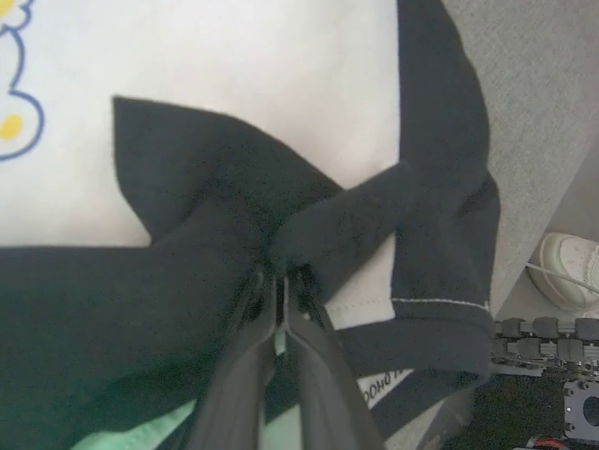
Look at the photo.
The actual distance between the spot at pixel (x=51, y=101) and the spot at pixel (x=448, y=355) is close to 13.5 centimeters.
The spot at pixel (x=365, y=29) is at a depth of 13.6 centimeters.
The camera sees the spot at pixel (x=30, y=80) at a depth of 10.1 centimeters.
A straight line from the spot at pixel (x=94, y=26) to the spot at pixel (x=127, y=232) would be 6.2 centimeters long.
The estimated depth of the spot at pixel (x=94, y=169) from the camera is 10.1 centimeters.
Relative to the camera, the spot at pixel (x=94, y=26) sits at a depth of 10.7 centimeters.
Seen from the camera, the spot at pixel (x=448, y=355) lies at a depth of 11.2 centimeters.
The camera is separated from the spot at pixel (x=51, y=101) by 10.1 centimeters.
